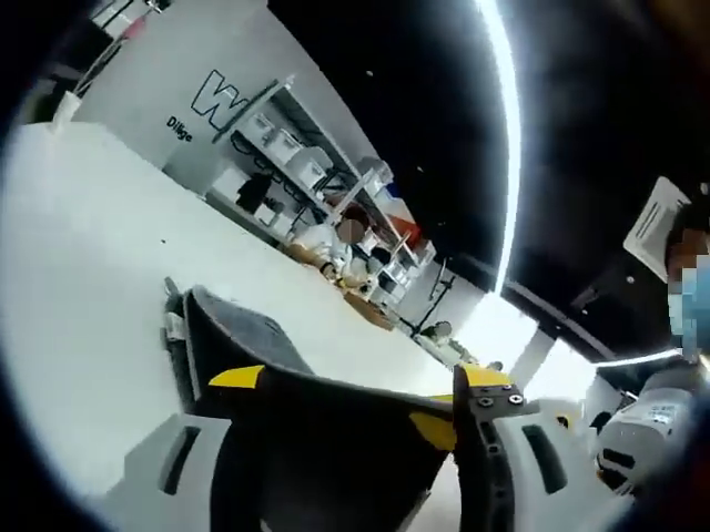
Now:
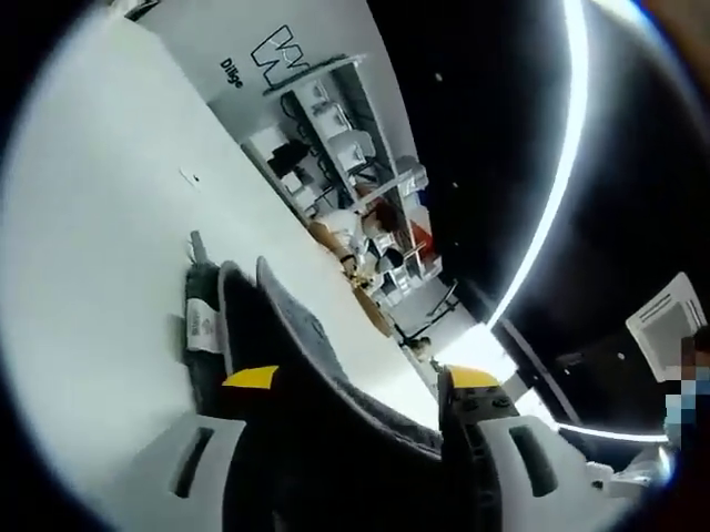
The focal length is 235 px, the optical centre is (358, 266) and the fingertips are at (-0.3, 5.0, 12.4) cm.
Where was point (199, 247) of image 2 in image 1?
[172, 286]
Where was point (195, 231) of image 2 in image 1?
[167, 276]
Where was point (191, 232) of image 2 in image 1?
[165, 278]
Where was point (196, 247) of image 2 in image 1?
[170, 286]
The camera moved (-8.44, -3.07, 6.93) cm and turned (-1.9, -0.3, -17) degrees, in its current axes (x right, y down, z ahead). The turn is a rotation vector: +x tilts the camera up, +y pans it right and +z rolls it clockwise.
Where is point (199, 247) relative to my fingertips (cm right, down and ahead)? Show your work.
Same point in image 1: (172, 286)
Lens distortion: too large to triangulate
Depth: about 16.5 cm
Right of the camera: about -13.5 cm
Down from the camera: about -1.6 cm
From the fingertips = (right, down, depth) - fingertips = (-13.5, -1.6, 16.5) - (-0.3, 5.0, 12.4) = (-13.2, -6.6, 4.1) cm
Would the fingertips close on that exact spot? no
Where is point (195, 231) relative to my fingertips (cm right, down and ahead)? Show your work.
Same point in image 1: (167, 276)
Lens distortion: too large to triangulate
Depth: about 18.2 cm
Right of the camera: about -15.5 cm
Down from the camera: about -3.3 cm
From the fingertips = (right, down, depth) - fingertips = (-15.5, -3.3, 18.2) - (-0.3, 5.0, 12.4) = (-15.2, -8.3, 5.8) cm
Would the fingertips close on that exact spot? no
